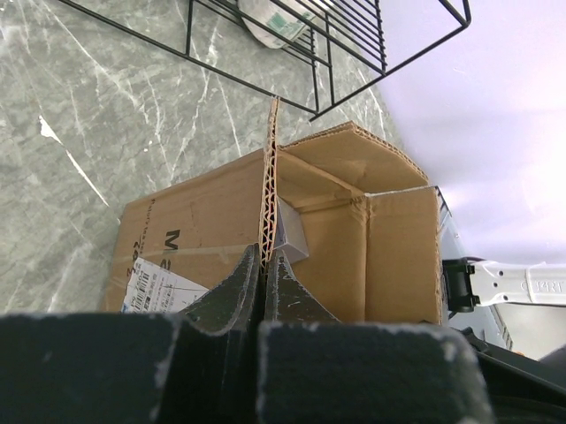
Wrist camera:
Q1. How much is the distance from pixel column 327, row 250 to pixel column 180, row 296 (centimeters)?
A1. Best guess: 12 centimeters.

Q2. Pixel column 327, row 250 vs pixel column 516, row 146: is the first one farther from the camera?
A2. no

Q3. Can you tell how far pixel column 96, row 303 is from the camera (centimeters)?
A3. Around 32 centimeters.

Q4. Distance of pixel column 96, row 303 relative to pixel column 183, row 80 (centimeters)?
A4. Roughly 27 centimeters in a straight line.

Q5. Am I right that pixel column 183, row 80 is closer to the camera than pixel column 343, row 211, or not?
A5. no

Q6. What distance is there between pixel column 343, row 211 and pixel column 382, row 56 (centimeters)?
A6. I get 29 centimeters.

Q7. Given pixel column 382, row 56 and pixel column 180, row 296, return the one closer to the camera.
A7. pixel column 180, row 296

